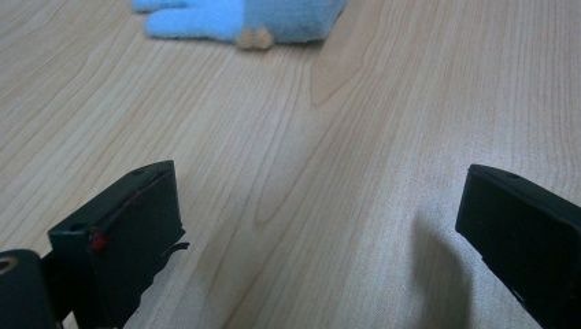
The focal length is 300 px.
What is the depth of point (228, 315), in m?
0.09
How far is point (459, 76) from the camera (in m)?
0.14
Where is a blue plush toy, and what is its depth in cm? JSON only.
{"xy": [255, 23], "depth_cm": 14.5}
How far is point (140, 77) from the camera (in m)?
0.15
